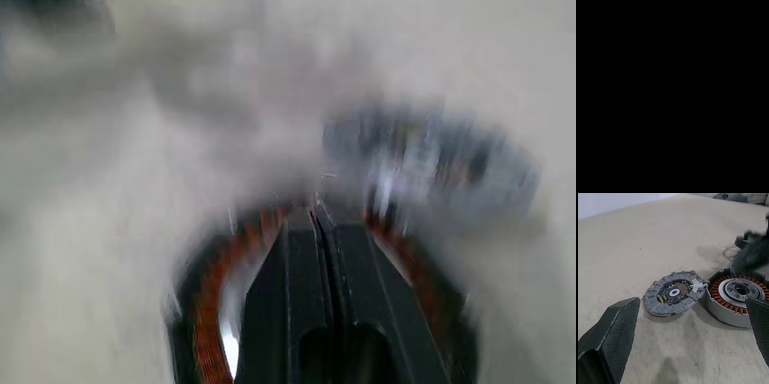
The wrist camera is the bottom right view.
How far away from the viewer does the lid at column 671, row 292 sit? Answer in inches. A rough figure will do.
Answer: 9 in.
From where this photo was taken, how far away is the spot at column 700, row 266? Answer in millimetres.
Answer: I'd estimate 295 mm.
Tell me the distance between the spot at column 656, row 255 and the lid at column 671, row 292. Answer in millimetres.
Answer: roughly 134 mm
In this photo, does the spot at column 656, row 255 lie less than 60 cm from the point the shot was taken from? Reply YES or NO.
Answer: YES
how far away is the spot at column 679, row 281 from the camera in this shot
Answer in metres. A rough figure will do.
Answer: It's 0.24 m away.
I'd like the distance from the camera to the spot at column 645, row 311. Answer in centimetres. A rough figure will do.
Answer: The spot at column 645, row 311 sits about 22 cm away.
